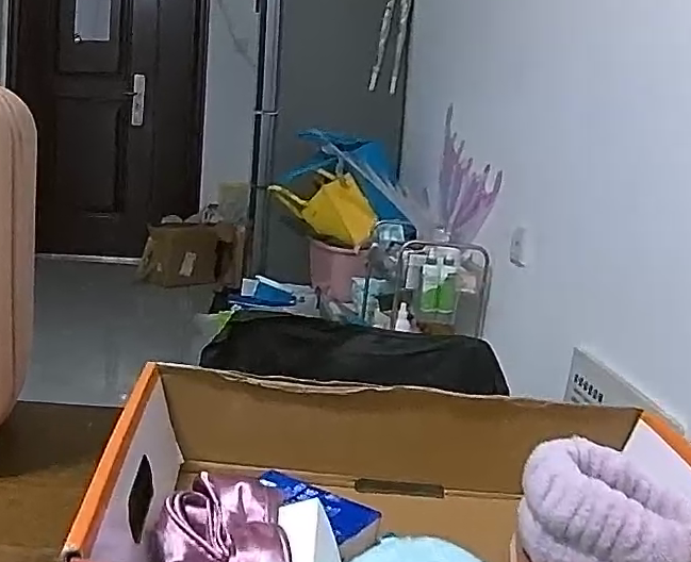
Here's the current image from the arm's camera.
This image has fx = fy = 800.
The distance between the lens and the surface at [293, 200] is 9.3 ft.
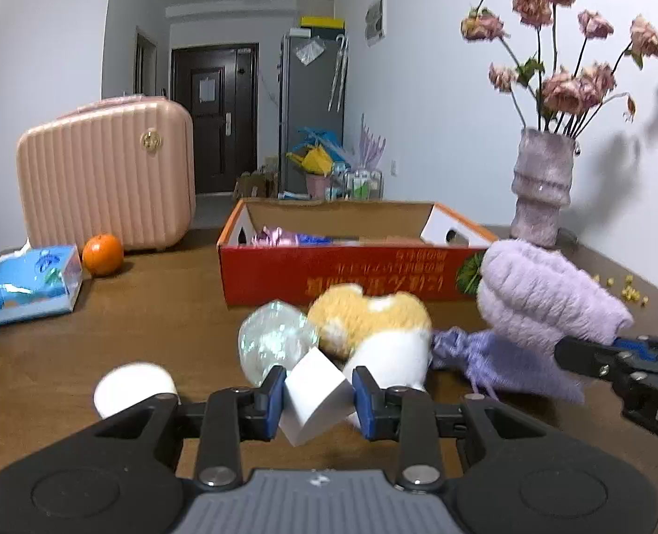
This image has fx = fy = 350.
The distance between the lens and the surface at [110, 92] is 7.2 ft.
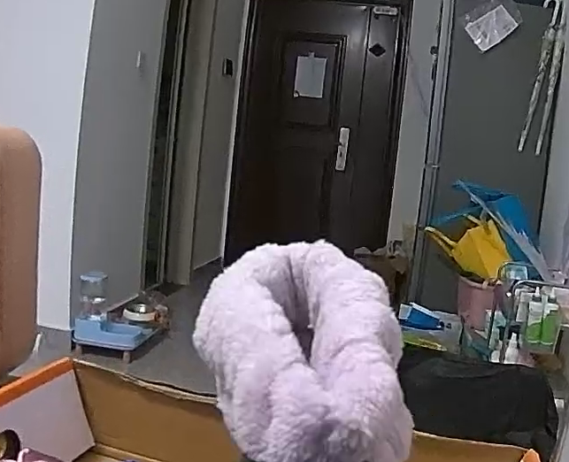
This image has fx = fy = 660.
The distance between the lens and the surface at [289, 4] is 15.5 ft.
